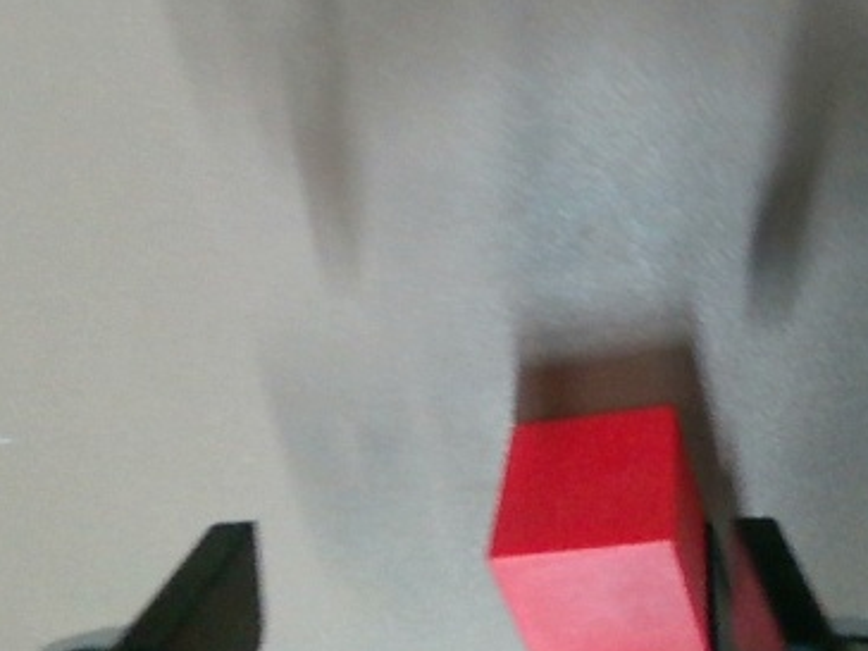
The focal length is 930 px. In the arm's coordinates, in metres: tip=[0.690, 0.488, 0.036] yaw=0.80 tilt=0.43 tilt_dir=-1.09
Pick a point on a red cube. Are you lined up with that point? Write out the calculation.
Red cube: at (594, 552)
Spot straight below the gripper: (520, 439)
Error right in the picture ~ 0.019 m
Error up in the picture ~ 0.012 m (measured in the arm's xy plane; from this camera angle, the point appears below the landing spot)
Picture right, in the arm's axes = (cos(yaw), sin(yaw)) = (cos(0.80), sin(0.80)) = (0.697, 0.717)
Picture up, in the arm's axes = (-sin(yaw), cos(yaw)) = (-0.717, 0.697)
Move = error right * picture right + error up * picture up = 0.019 * (0.697, 0.717) + 0.012 * (-0.717, 0.697) = (0.005, 0.022) m
Target = tip + move = (0.690, 0.488) + (0.005, 0.022) = (0.695, 0.510) m
Length of the move = sqrt(0.005**2 + 0.022**2) = 0.023 m
Lined up (within 0.02 m)? 0.023 >= 0.02, so no
